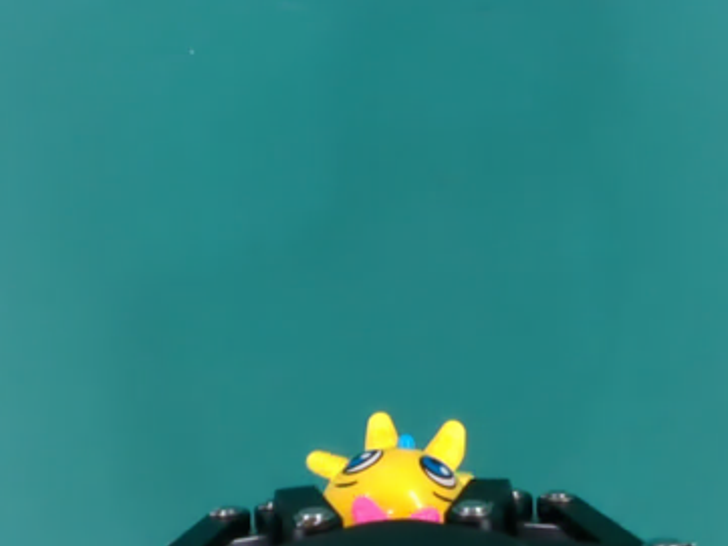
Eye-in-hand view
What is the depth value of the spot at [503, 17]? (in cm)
Depth: 44 centimetres.
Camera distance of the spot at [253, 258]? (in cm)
Maybe 45 centimetres.
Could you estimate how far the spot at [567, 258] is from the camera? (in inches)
Around 17 inches.
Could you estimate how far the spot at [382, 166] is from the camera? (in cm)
The spot at [382, 166] sits about 45 centimetres away.
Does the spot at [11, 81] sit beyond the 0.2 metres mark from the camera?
Yes
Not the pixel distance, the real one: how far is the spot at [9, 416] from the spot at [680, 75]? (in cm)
Around 37 centimetres.
